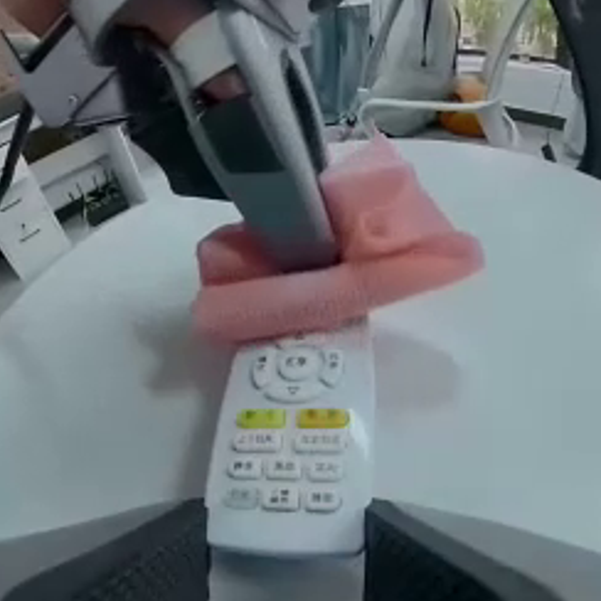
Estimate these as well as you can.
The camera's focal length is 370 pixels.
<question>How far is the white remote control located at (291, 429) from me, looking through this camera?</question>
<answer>around 12 centimetres</answer>
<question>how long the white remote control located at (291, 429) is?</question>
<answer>around 7 centimetres</answer>
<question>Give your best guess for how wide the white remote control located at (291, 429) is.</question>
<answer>around 5 centimetres</answer>
